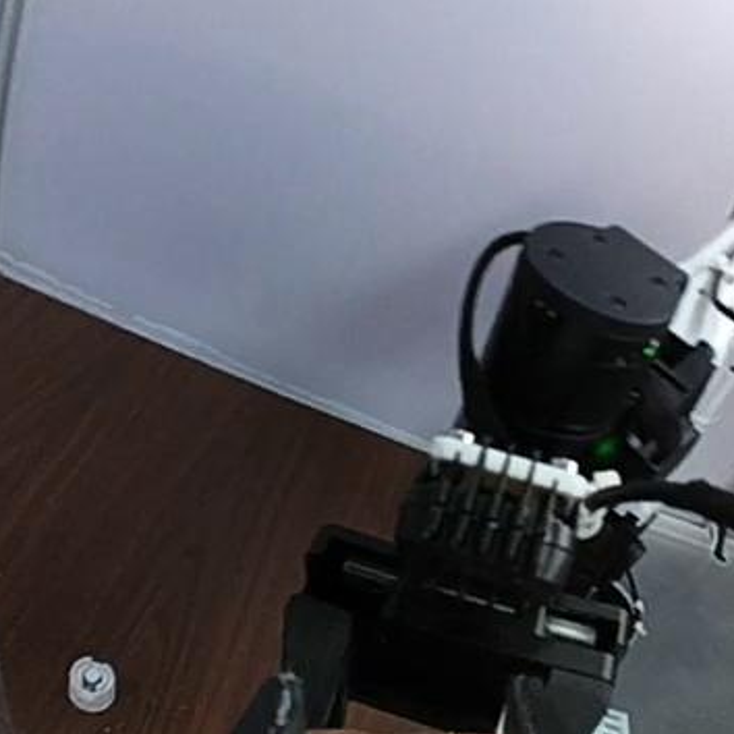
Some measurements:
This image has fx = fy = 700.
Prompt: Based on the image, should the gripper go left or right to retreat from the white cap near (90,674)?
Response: right

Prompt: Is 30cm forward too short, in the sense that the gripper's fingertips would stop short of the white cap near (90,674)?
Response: no

